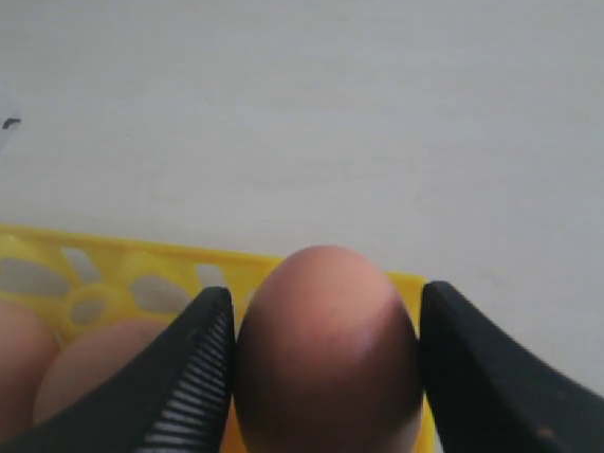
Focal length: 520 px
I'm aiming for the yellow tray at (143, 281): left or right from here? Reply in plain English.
The lateral correction needed for the yellow tray at (143, 281) is to the left.

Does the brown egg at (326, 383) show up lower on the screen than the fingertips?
Yep.

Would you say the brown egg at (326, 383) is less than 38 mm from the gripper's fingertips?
yep

